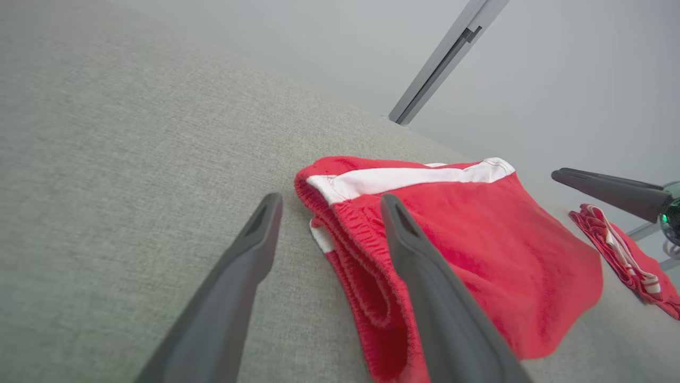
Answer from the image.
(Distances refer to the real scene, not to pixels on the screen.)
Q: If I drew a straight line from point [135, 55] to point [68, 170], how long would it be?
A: approximately 13.8 cm
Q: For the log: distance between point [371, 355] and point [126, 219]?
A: approximately 14.2 cm
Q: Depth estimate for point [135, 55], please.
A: approximately 21.7 cm
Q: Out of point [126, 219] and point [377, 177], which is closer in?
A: point [126, 219]
